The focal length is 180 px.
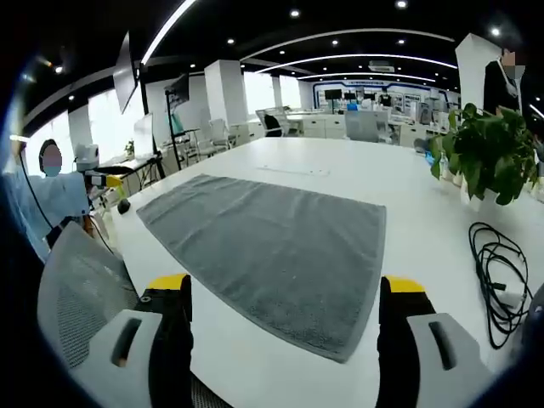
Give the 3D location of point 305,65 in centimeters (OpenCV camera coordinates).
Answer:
(105.4, -520.6, 564.6)

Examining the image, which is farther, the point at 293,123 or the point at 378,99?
the point at 378,99

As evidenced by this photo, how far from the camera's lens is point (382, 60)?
12.306 ft

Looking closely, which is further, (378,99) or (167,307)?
(378,99)

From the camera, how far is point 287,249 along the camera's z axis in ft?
0.97

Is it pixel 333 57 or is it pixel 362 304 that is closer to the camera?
pixel 362 304

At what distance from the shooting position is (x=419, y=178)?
459 millimetres

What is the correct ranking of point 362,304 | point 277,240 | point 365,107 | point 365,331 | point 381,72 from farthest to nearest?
point 381,72 > point 365,107 > point 277,240 > point 362,304 > point 365,331

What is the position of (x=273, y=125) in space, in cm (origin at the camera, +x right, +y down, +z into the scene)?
(-9.2, -118.5, 278.4)

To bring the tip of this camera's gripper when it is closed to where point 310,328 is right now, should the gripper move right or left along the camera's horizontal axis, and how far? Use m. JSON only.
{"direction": "right", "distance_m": 0.026}

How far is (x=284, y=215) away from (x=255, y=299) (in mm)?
203

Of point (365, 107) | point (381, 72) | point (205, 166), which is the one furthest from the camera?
point (381, 72)

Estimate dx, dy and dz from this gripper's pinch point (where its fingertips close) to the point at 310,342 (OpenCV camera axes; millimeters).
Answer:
(25, 109, 23)

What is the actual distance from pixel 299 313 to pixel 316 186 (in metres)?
0.36

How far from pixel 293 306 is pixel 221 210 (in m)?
0.30

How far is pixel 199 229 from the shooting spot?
1.210ft

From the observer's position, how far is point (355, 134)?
84.81 inches

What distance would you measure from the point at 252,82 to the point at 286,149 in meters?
5.94

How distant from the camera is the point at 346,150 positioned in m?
0.79

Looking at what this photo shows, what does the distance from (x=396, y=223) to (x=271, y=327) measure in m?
0.30

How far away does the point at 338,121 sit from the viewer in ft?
8.20

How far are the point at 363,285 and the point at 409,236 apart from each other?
0.15m

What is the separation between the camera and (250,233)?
34.5 cm

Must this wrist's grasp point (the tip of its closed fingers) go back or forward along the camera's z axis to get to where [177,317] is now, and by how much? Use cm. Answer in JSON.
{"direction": "back", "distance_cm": 7.2}

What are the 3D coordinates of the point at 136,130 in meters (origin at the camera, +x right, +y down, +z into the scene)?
(-0.970, -0.456, 0.869)

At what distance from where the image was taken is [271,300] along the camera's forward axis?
21.2cm

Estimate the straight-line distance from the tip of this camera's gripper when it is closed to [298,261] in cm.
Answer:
15.0
